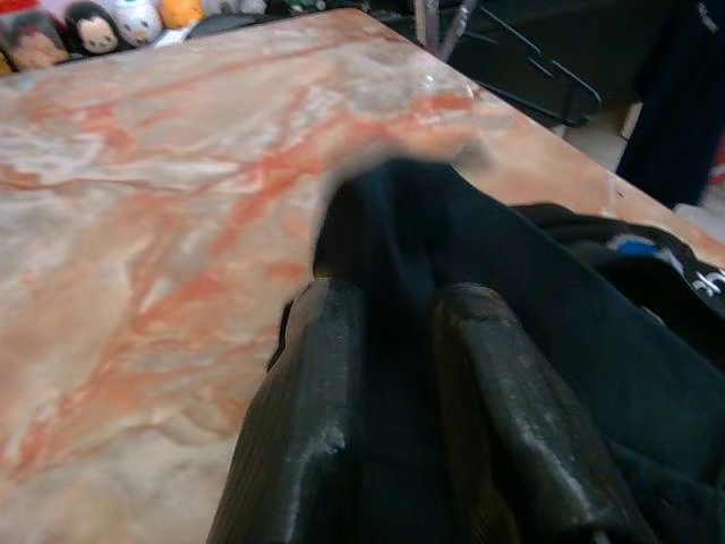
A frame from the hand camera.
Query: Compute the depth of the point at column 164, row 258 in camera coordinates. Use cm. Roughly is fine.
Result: 29cm
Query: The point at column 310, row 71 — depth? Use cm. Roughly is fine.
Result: 49cm
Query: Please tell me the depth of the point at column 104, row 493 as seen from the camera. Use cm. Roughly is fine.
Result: 19cm
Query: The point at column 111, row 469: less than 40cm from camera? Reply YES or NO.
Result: YES
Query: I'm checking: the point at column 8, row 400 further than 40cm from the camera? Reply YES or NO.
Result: NO
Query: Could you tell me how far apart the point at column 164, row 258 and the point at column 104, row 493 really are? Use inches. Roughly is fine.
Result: 6in
